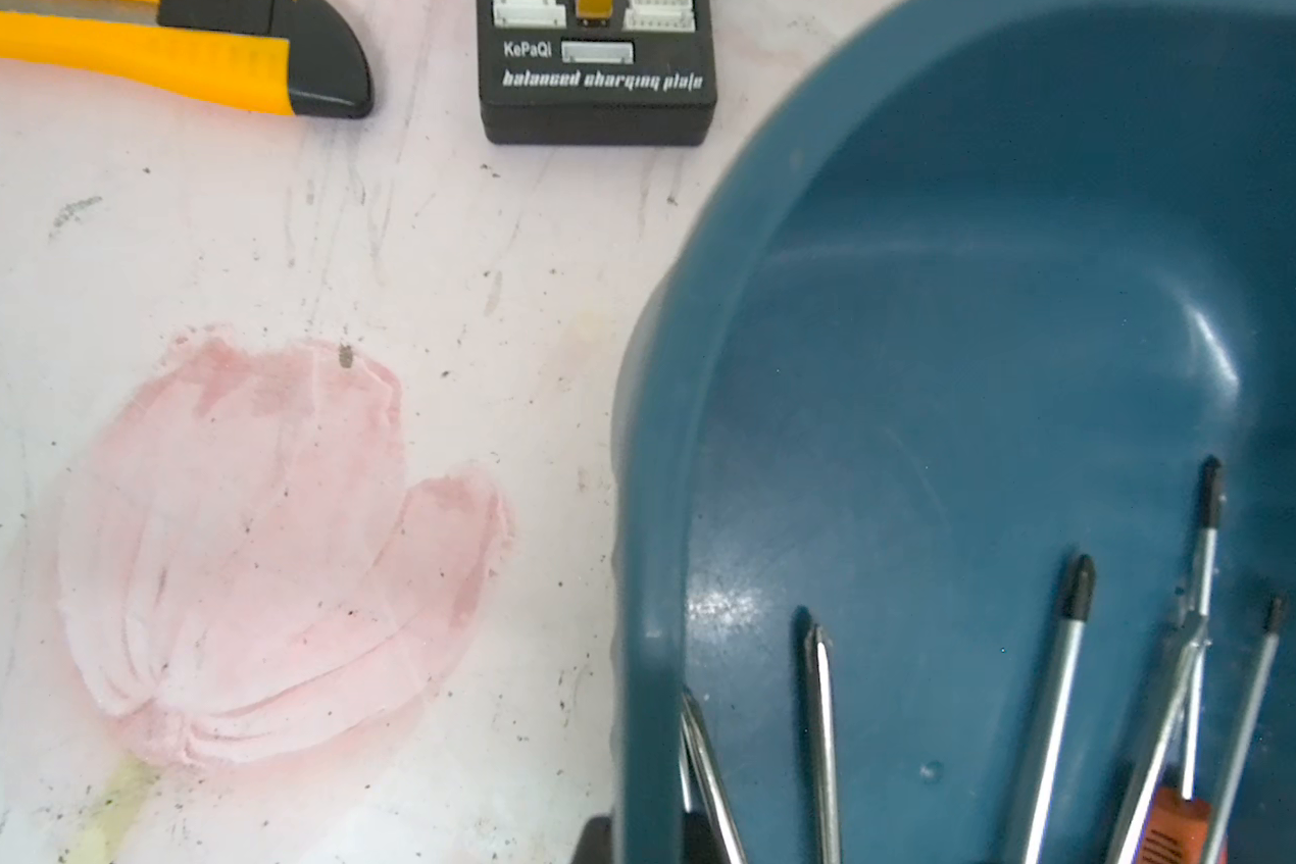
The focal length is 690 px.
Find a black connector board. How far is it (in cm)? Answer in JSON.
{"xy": [593, 20], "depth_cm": 20.3}
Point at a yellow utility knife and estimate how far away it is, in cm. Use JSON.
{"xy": [240, 42], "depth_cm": 18.7}
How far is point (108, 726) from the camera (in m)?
0.17
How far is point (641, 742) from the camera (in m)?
0.07
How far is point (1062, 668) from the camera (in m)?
0.15
